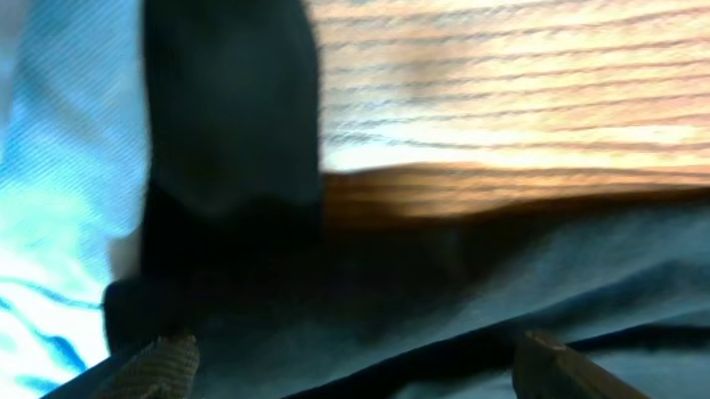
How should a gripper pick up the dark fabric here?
Pinch a fold and lift gently
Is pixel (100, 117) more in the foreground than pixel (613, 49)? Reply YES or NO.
YES.
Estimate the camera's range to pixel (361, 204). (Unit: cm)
13.1 cm.
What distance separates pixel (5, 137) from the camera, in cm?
7.9 cm.
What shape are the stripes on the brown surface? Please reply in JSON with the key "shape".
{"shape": "long thin lines"}
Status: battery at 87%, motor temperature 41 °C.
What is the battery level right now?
The battery is at 87%.
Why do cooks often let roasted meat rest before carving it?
Resting helps the meat keep more of its juices when it is cut.
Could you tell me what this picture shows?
A blurry close-up shows dark fabric and light-blue fabric lying on a striped, wood-like surface, with dark gripper tips at the bottom edge.
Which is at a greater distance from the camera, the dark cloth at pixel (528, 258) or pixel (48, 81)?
The dark cloth at pixel (528, 258).
